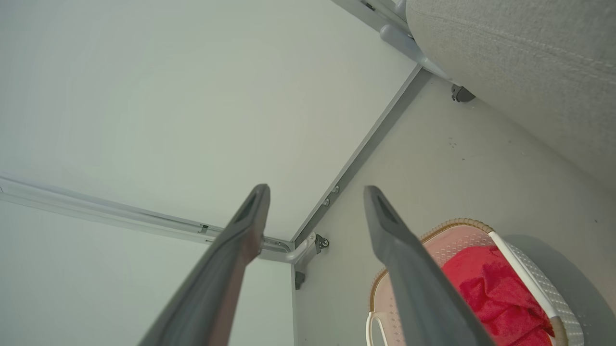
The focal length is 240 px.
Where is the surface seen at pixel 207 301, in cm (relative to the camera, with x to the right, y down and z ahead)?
(-2.6, 3.4, 6.2)

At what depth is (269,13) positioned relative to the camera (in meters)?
0.602

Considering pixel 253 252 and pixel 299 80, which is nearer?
pixel 253 252

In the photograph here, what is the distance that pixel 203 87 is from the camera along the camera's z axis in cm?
69.7

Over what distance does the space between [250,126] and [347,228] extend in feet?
1.713

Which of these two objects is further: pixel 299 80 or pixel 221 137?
pixel 221 137

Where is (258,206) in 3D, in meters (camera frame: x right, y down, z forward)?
(-0.019, 0.014, 0.096)

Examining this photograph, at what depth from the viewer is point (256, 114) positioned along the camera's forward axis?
76.3 centimetres

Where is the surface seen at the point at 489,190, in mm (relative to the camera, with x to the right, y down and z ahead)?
(383, 38, 483)

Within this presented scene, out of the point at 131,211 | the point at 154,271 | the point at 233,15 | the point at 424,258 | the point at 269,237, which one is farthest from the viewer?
the point at 269,237

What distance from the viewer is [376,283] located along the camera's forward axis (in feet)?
1.571

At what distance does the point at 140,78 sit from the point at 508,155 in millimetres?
937

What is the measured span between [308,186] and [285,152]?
0.191 m

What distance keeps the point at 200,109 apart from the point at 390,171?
64.3 centimetres

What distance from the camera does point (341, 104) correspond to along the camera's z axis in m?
0.768

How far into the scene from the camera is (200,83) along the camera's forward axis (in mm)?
689

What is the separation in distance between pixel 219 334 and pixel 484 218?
570mm

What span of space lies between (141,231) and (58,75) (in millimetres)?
549

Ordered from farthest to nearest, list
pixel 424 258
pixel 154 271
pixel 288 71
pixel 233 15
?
1. pixel 154 271
2. pixel 288 71
3. pixel 233 15
4. pixel 424 258

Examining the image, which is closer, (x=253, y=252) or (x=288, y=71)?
(x=253, y=252)

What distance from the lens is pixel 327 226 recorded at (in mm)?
1050

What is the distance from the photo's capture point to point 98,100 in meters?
0.683

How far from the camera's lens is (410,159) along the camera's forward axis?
717mm
